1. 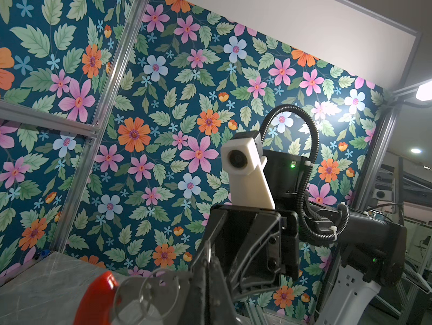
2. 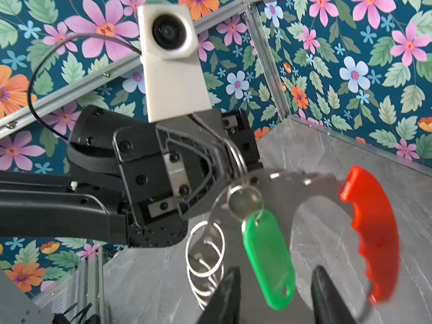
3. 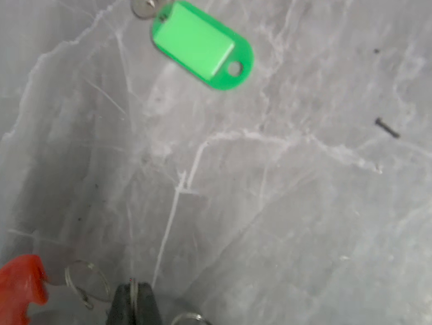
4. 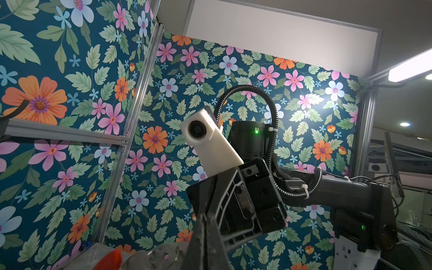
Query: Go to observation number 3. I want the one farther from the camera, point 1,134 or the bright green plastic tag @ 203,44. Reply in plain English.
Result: For point 1,134 versus the bright green plastic tag @ 203,44, the deeper object is point 1,134.
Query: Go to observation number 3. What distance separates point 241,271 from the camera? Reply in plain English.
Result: The estimated depth of point 241,271 from the camera is 0.128 m.
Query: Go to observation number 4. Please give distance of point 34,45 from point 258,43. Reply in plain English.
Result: The real-world distance between point 34,45 and point 258,43 is approximately 0.792 m.
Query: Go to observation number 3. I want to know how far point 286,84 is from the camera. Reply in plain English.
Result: Measured from the camera, point 286,84 is 0.119 m away.
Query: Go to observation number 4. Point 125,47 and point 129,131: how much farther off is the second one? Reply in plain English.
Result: From the viewpoint, point 129,131 is farther than point 125,47 by approximately 0.127 m.
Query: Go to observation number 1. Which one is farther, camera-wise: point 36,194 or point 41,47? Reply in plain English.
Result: Ranking point 36,194 and point 41,47 by depth, the farther comes out as point 36,194.
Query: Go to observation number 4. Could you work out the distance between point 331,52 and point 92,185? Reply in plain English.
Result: The distance of point 331,52 from point 92,185 is about 1.183 m.
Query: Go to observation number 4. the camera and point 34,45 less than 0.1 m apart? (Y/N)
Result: N
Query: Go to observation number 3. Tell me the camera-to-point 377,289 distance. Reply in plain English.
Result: Point 377,289 appears at a camera distance of 0.121 m.
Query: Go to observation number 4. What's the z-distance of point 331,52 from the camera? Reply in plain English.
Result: Point 331,52 sits 0.732 m from the camera.
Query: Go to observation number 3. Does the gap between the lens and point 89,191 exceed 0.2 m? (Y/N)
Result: N
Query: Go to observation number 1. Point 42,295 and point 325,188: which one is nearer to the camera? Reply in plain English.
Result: Of point 42,295 and point 325,188, the one in front from the camera's view is point 42,295.
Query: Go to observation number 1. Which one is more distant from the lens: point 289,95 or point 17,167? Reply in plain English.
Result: In terms of distance to the camera, between point 289,95 and point 17,167 the larger belongs to point 289,95.
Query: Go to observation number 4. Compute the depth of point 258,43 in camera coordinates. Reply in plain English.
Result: Point 258,43 has a depth from the camera of 0.749 m.
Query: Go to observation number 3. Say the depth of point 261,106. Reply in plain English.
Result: Point 261,106 is at a depth of 0.122 m.
